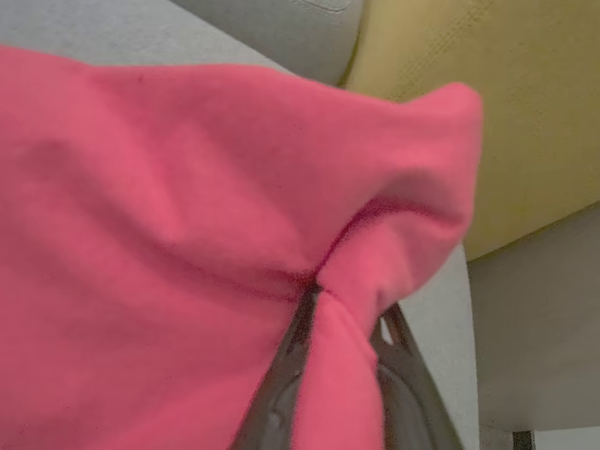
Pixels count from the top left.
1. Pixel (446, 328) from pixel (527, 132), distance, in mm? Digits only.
206
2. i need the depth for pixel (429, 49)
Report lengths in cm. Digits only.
38.3
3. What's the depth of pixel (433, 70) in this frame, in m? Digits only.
0.383
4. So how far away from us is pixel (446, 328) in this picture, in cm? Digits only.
32.0
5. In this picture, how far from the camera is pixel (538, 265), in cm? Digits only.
51.2
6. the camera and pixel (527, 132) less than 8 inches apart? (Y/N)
N
